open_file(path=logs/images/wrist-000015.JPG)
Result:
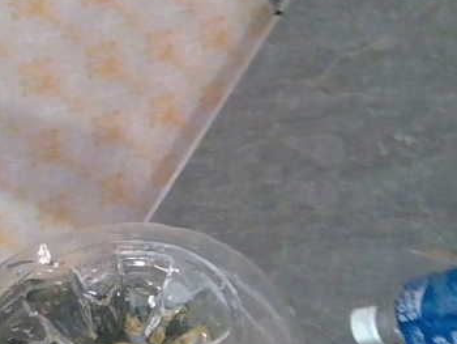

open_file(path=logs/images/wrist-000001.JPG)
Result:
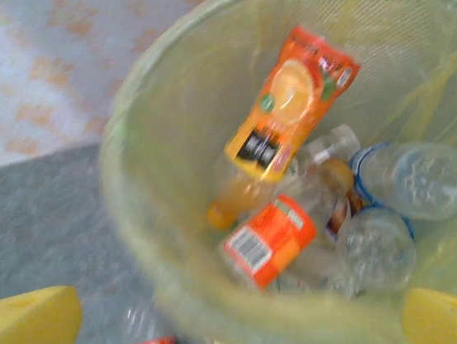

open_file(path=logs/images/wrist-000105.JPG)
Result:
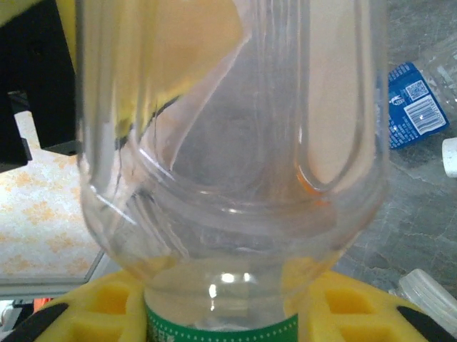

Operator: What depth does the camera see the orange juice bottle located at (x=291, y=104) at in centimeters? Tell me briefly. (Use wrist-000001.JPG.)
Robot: It's about 26 centimeters away.
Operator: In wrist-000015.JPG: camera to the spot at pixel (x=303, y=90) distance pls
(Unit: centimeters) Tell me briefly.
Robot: Looks like 65 centimeters.
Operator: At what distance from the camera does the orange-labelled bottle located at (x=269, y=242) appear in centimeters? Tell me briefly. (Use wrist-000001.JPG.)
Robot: Roughly 28 centimeters from the viewpoint.
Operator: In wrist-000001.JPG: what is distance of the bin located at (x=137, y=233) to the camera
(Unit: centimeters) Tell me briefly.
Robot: That's 17 centimeters.
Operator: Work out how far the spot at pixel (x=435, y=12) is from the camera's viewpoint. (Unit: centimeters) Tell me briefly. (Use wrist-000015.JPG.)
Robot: I'd estimate 58 centimeters.
